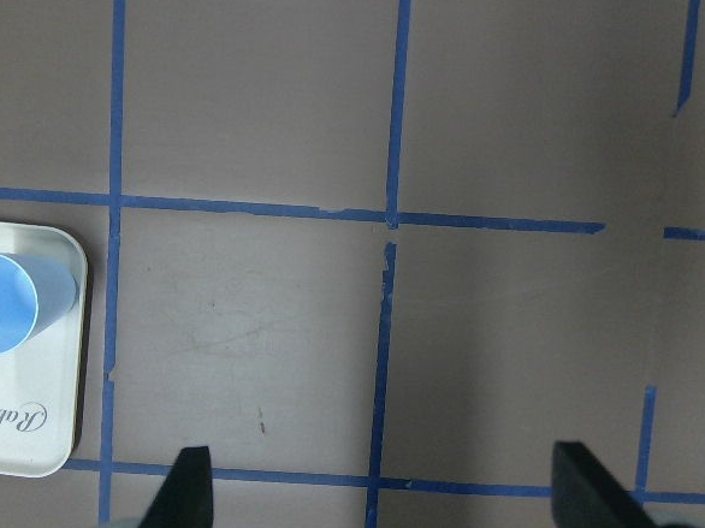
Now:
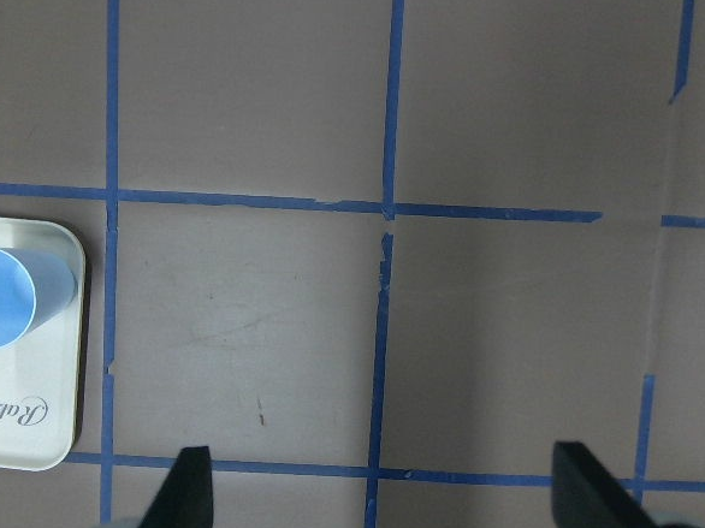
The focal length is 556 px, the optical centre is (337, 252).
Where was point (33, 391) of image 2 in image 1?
[32, 397]
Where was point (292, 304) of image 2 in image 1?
[295, 312]
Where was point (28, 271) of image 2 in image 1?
[30, 276]
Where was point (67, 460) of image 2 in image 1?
[66, 466]
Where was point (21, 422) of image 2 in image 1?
[19, 428]
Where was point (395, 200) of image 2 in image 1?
[398, 209]
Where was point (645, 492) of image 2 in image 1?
[646, 503]
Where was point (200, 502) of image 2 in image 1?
on the gripper
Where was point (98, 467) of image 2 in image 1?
[96, 474]
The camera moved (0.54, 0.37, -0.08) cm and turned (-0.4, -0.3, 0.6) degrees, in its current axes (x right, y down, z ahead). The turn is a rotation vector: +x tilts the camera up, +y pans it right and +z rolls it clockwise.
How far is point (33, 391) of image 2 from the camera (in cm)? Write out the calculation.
Match in image 1: (32, 397)
Lens distortion: small
Without the rotation = (32, 397) rotated by (0.4, 0.3, -0.6) degrees = (38, 396)
Parallax in x = 38 − 33 = 5 px, too small to triangulate
Depth ≈ 49.6 cm
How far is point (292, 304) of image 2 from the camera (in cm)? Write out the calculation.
Match in image 1: (295, 312)
Lens distortion: small
Without the rotation = (295, 312) rotated by (0.4, 0.3, -0.6) degrees = (299, 308)
Parallax in x = 299 − 292 = 7 px, too small to triangulate
Depth ≈ 49.0 cm
